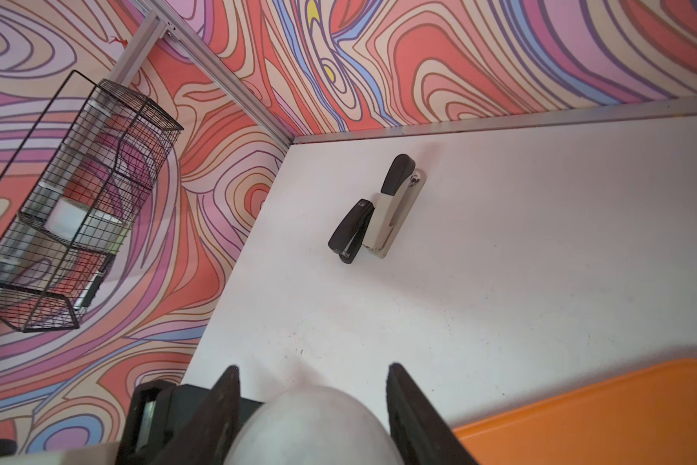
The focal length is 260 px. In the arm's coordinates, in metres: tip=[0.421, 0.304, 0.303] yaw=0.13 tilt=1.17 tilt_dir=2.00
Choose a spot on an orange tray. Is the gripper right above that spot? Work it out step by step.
Orange tray: at (605, 436)
Where the gripper would land: (318, 379)
Error right in the picture ≈ 0.103 m
Error up in the picture ≈ -0.017 m
Picture right, in the arm's axes = (cos(yaw), sin(yaw)) = (cos(0.13), sin(0.13)) = (0.992, 0.130)
Picture up, in the arm's axes = (-sin(yaw), cos(yaw)) = (-0.130, 0.992)
Move = error right * picture right + error up * picture up = 0.103 * (0.992, 0.130) + (-0.017) * (-0.130, 0.992) = (0.104, -0.003) m
New position = tip + move = (0.421, 0.304) + (0.104, -0.003) = (0.525, 0.301) m
Distance to move = sqrt(0.104^2 + (-0.003)^2) = 0.104 m
Lined up (within 0.02 m)? 0.104 >= 0.02, so no
